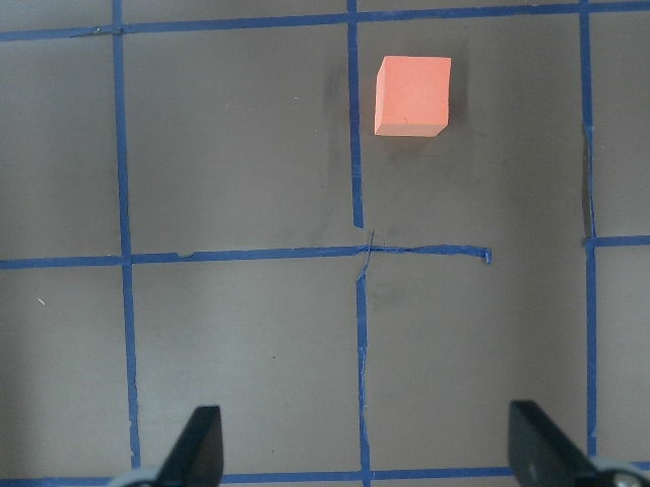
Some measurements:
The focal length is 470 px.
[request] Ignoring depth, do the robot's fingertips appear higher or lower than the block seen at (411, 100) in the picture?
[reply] lower
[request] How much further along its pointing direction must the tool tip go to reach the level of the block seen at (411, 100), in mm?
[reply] about 282 millimetres
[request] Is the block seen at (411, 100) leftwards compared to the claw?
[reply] no
